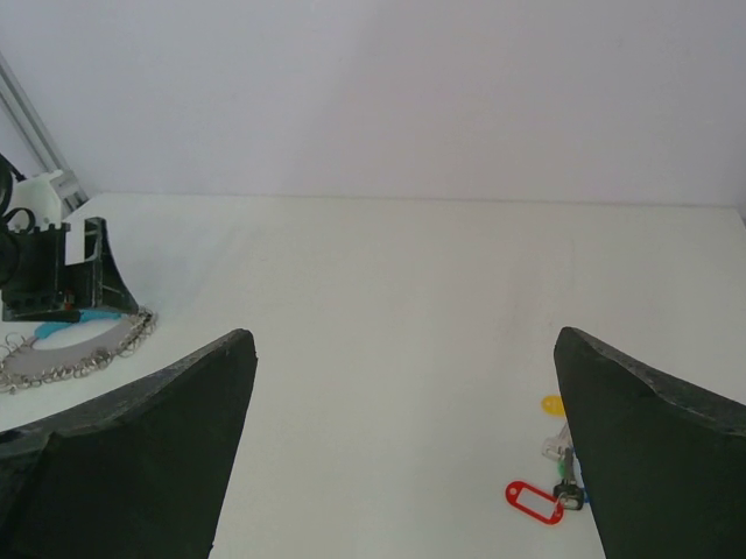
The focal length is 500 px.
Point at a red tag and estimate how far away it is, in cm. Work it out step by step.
Position in the image: (534, 501)
Edges: (507, 489), (562, 516)
Apparent size = sqrt((562 - 507)**2 + (516 - 489)**2) = 61 px
Real size ~ 4.7 cm
Distance from the camera = focal length * real size / apparent size = 500 * 4.7 / 61 = 38.5 cm
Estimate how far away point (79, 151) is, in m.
0.900
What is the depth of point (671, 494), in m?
0.085
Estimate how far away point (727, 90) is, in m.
0.605
